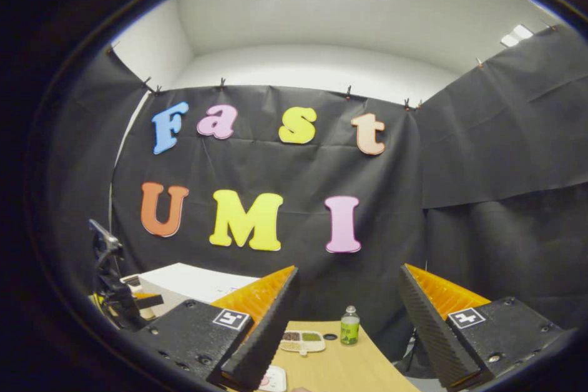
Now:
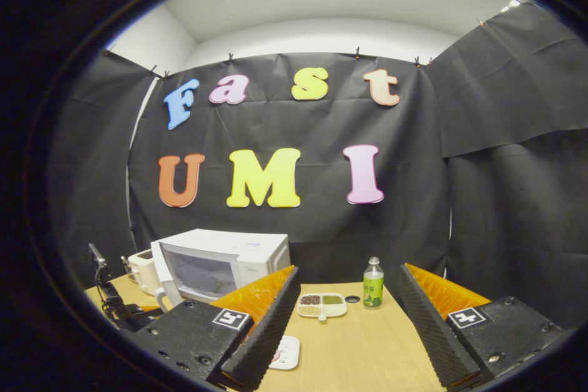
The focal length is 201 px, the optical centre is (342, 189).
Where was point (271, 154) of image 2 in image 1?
[254, 198]
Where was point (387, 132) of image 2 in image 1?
[369, 182]
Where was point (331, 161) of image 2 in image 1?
[313, 210]
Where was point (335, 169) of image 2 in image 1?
[316, 218]
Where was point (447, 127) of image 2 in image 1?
[429, 177]
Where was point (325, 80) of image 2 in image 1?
[313, 122]
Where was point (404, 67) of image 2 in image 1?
[393, 110]
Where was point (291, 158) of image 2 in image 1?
[274, 204]
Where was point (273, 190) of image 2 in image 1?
[255, 233]
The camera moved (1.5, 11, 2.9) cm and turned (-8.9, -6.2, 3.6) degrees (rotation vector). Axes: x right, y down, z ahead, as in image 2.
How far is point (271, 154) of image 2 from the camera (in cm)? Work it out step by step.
In image 1: (254, 198)
Lens distortion: too large to triangulate
Depth ≈ 87.6 cm
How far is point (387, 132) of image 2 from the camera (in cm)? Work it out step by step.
In image 1: (369, 182)
Lens distortion: too large to triangulate
Depth ≈ 93.0 cm
